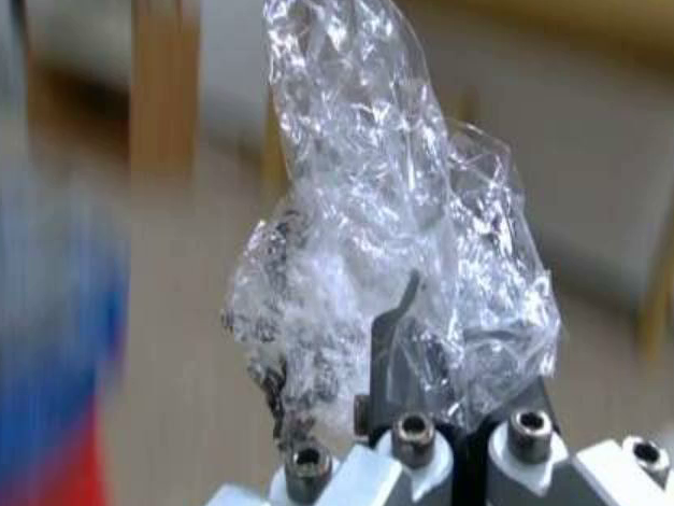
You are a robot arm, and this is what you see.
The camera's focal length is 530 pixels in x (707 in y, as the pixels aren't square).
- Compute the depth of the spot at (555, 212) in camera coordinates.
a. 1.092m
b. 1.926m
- b
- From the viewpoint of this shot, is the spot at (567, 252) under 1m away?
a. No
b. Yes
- a
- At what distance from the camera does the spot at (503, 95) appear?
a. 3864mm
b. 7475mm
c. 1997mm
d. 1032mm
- c
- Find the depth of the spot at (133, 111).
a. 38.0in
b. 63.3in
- b
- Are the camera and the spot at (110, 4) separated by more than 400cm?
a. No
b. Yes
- a
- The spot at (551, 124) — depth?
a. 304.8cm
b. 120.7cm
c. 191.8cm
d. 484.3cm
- c
